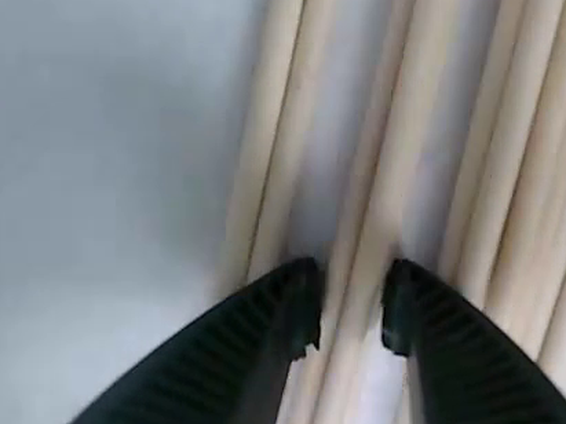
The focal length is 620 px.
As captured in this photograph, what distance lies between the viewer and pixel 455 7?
0.121 metres

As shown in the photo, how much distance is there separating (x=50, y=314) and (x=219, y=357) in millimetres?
59

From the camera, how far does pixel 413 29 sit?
0.399 ft

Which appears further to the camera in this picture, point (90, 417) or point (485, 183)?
point (485, 183)

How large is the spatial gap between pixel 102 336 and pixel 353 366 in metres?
0.057

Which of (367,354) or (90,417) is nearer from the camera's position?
(90,417)

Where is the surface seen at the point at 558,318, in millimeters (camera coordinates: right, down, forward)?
(64, 25, 142)

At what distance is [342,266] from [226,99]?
0.045 m

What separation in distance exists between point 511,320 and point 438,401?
0.059 metres

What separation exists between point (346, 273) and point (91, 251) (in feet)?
0.183

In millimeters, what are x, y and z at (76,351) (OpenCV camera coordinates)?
(-46, 31, 149)

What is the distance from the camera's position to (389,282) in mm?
133

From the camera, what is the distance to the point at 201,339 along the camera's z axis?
10.7 cm

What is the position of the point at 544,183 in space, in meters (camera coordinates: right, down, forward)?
(0.056, -0.006, 0.129)

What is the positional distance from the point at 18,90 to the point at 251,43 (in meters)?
0.047

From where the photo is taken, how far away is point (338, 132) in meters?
0.135

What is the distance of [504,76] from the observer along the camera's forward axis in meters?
0.126

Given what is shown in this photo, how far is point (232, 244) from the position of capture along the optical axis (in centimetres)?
13.9

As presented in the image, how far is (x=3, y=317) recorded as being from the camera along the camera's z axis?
14.5 cm

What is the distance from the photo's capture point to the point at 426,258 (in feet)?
0.473
